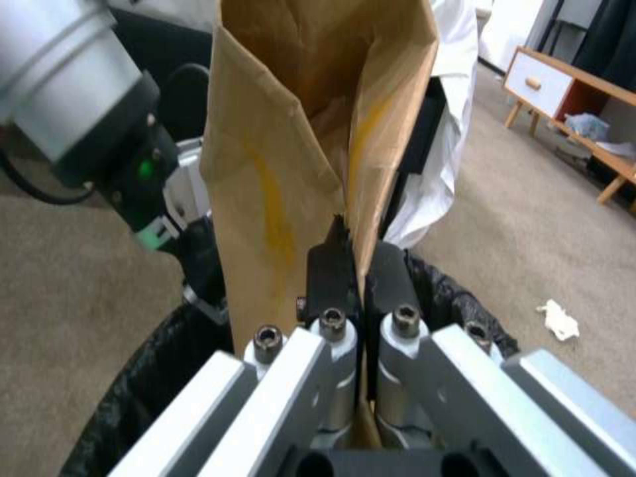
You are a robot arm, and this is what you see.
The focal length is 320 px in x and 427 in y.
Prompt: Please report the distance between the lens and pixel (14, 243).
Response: ~24.5 in

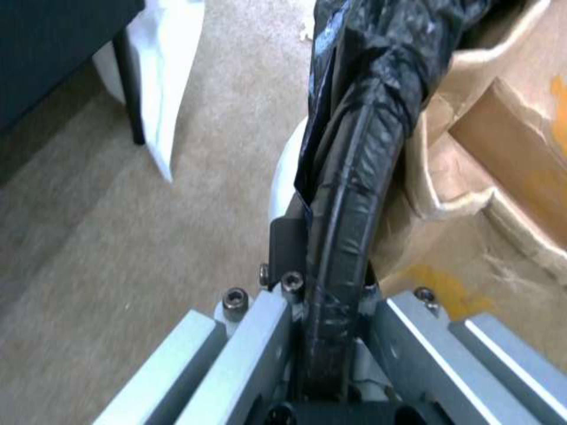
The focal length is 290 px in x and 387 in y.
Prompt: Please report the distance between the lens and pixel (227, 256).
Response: ~19.2 in

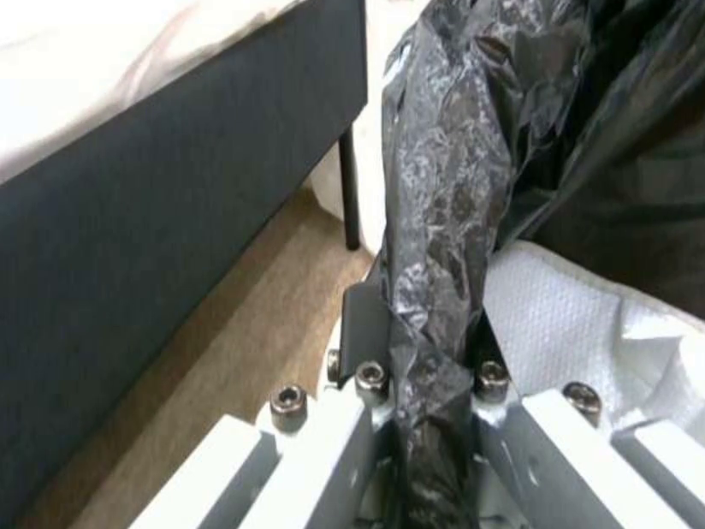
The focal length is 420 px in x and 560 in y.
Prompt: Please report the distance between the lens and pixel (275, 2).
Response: ~16.6 in

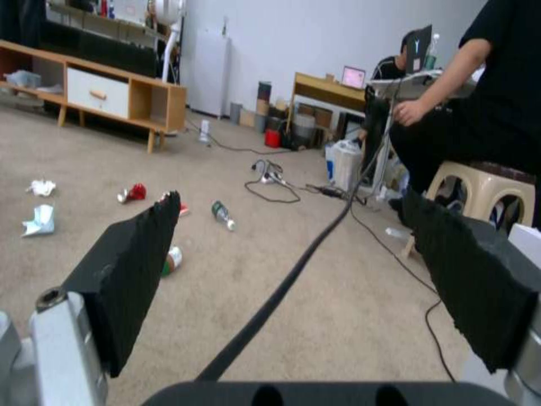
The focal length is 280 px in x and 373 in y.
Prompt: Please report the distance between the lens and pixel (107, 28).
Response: ~128.7 in

